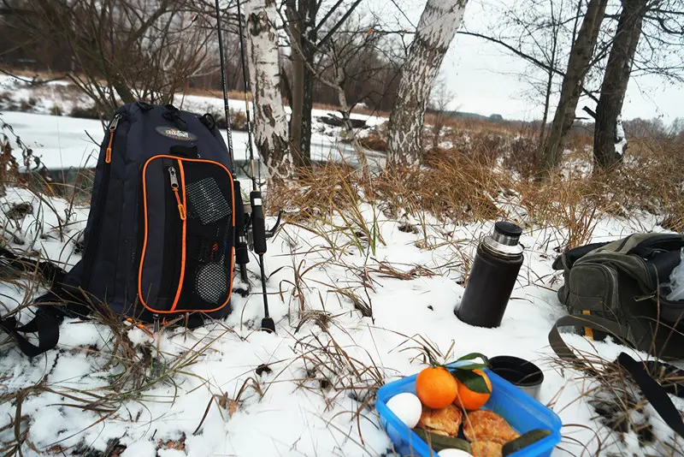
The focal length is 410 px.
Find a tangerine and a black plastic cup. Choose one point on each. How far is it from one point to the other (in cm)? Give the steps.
Tangerine: at (436, 387), depth ≈ 62.4 cm
Black plastic cup: at (518, 373), depth ≈ 71.8 cm
Difference across the image ≈ 16.5 cm
Depth difference = 71.8 − 62.4 = 9.4 cm
Total distance = √(difference across the image² + depth difference²) = √(16.5² + 9.4²) = 19.0 cm
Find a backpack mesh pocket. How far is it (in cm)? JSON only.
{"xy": [207, 238], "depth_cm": 85.0}
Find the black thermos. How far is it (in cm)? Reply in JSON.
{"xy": [492, 277], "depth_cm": 85.6}
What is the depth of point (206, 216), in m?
0.85
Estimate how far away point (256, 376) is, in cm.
75.7
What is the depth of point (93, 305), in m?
0.82
